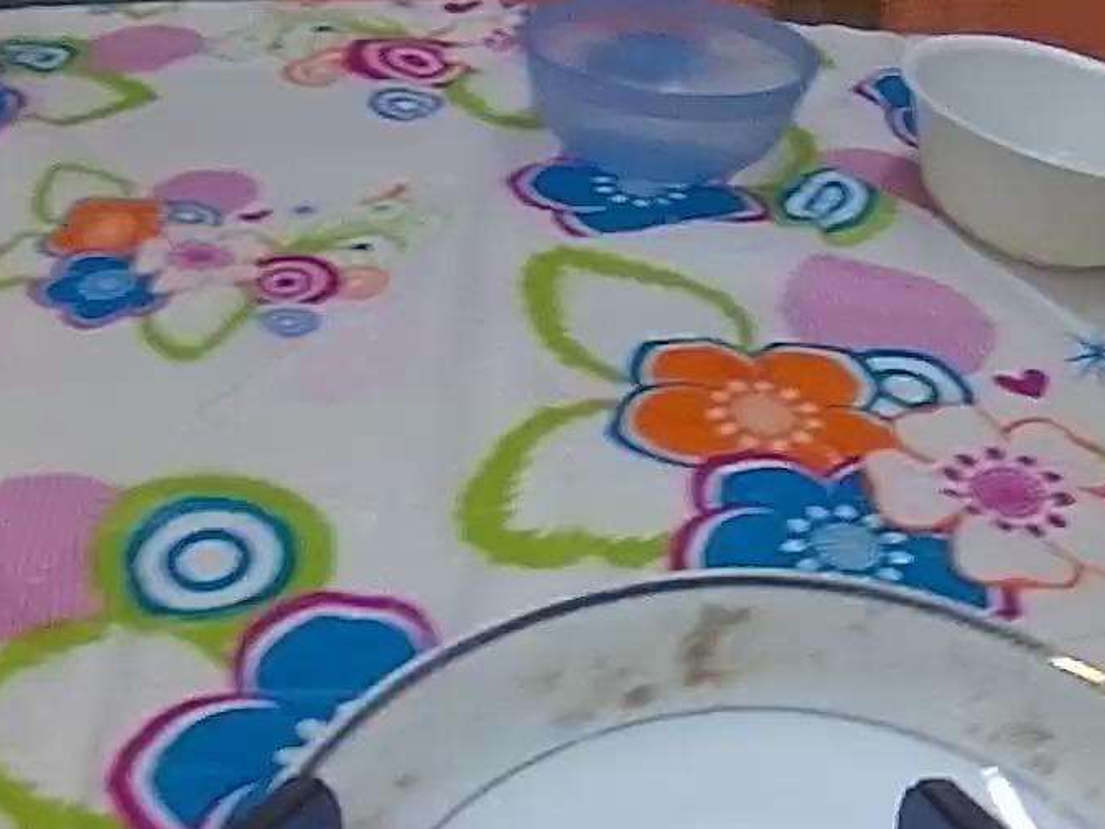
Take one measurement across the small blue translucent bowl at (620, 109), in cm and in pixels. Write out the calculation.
Real span ≈ 8.6 cm
Edge pixels: (531, 72), (797, 103)
Apparent span = √((797 − 531)² + (103 − 72)²) = 268 px
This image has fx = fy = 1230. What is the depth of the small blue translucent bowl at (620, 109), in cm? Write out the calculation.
Depth = focal length × real span / apparent span = 1230 × 8.6 / 268 = 39.5 cm
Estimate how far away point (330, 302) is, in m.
0.334
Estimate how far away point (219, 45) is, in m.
0.470
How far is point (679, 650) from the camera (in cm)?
21.7
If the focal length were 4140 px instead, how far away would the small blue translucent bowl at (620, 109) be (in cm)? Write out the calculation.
Depth = focal length × real span / apparent span = 4140 × 8.6 / 268 = 132.9 cm
